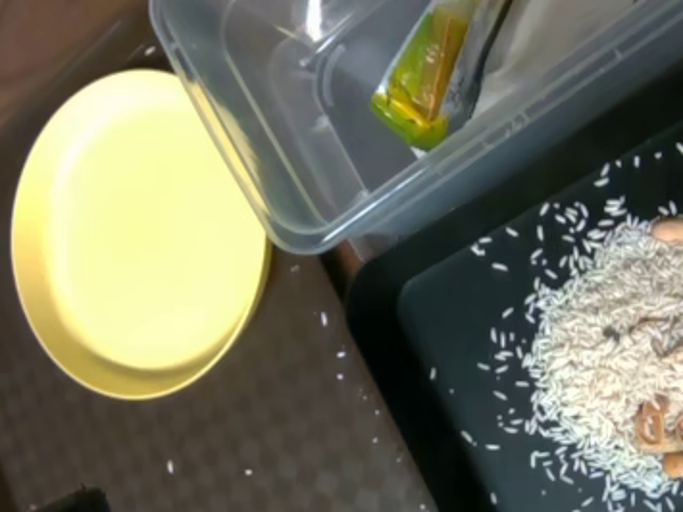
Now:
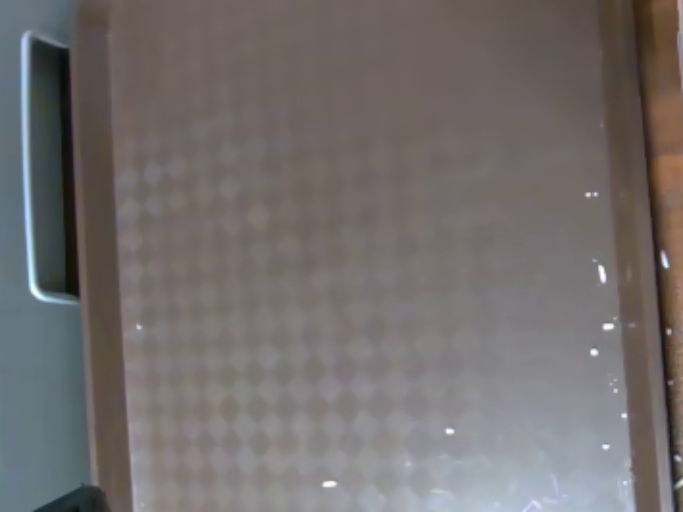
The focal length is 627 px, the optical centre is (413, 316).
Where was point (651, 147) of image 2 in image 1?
hidden
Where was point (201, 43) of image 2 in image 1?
[4, 271]
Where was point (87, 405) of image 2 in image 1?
out of view
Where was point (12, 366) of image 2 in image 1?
out of view
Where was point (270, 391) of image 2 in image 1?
[145, 511]
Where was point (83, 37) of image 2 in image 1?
out of view
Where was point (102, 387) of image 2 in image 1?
out of view
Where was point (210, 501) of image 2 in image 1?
out of view
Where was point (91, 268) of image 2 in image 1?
out of view
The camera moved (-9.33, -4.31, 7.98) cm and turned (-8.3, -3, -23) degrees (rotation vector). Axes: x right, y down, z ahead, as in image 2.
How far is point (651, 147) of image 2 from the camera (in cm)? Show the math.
Match in image 1: hidden, so can't triangulate
Depth by eye ≈ 24.2 cm
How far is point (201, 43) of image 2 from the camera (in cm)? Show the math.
Match in image 1: (4, 271)
Lens distortion: small
Without the rotation = (4, 271) rotated by (8.3, 3, 23) degrees = (102, 30)
Shift in x = 102 - 201 = -99 px
Pixels from centre = 102 - 413 = -311 px
Depth = (focal length * move right - pixels from centre * move ahead) / shift = (627 * (-9.33) - (-311) * 7.98) / (-99) = (-5849.91 - (-2481.78)) / (-99) = -3368.13 / (-99) = 34.0 cm
